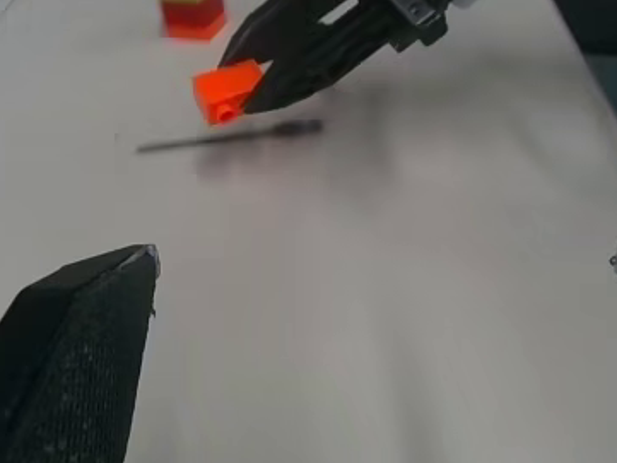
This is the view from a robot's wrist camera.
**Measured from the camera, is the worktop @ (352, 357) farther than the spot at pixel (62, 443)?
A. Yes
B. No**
A

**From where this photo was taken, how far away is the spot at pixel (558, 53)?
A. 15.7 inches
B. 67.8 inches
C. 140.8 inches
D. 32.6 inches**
A

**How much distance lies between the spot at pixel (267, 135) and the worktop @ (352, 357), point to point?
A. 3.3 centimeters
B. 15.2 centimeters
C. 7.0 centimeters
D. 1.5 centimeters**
B

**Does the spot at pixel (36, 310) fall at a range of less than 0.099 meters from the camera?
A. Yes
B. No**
A

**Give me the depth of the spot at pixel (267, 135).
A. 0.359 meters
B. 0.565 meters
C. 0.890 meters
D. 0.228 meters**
A

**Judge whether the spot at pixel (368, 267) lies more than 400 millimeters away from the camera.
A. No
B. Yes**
A

